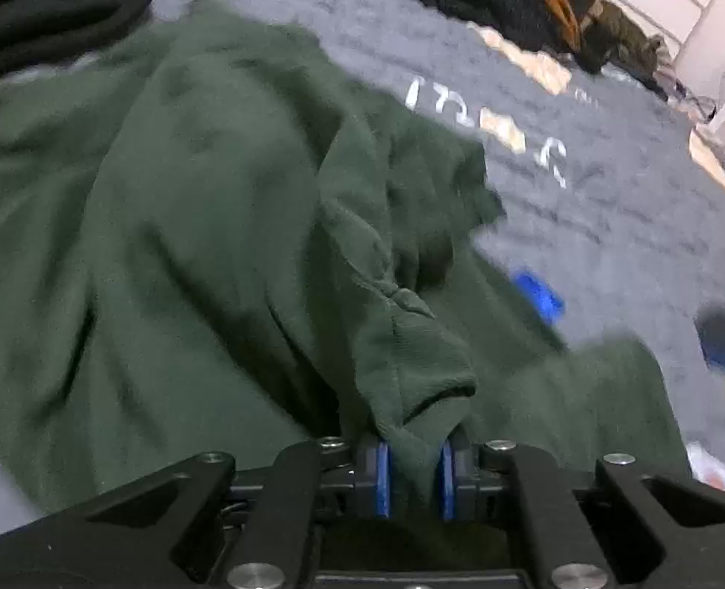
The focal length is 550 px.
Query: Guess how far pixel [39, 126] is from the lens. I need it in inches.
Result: Somewhere near 8.7 in.
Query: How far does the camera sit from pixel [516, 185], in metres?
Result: Maybe 0.455 m.
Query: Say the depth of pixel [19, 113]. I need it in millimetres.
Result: Depth: 218 mm.
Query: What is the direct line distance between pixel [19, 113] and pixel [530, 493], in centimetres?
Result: It comes to 26.7 cm.
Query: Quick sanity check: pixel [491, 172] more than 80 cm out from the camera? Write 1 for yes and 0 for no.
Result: 0
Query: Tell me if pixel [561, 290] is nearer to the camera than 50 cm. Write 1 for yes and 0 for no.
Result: 1
